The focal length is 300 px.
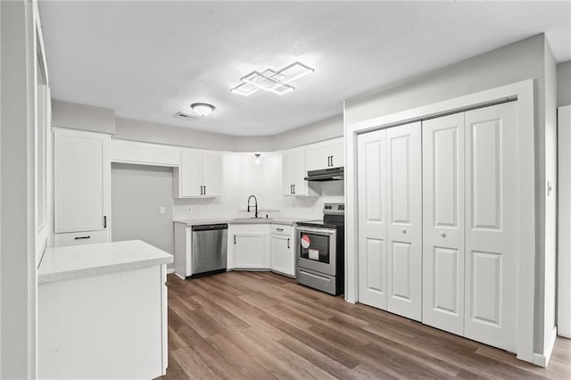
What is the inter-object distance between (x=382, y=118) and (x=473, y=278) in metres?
1.80

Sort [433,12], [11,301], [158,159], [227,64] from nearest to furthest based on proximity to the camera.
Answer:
[11,301] < [433,12] < [227,64] < [158,159]

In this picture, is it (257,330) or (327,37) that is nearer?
(327,37)

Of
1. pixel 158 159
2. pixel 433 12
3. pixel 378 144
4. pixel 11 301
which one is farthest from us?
pixel 158 159

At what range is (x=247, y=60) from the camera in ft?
8.51

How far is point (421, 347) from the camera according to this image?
99.7 inches

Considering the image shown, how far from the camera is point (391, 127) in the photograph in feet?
10.8

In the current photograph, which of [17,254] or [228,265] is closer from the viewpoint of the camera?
[17,254]

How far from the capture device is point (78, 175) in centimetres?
371

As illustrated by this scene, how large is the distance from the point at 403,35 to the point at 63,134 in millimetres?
3885

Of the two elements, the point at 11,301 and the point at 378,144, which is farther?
the point at 378,144

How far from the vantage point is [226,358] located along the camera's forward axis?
241 centimetres

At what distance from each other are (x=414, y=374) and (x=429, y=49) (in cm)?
251

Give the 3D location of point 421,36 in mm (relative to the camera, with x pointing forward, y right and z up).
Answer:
(2252, 1022, 1157)

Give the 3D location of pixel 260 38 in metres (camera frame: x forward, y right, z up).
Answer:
(2.24, -0.18, 1.13)

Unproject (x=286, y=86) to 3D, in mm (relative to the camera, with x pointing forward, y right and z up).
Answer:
(3000, 13, 1041)

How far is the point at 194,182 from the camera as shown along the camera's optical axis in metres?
5.16

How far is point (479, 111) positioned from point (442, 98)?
1.11 ft

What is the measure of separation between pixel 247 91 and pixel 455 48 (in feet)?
6.44

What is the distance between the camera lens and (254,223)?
5.20 metres

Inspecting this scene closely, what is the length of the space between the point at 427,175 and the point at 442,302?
1.23 metres

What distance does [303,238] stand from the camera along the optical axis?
170 inches

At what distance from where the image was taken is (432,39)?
2305 millimetres
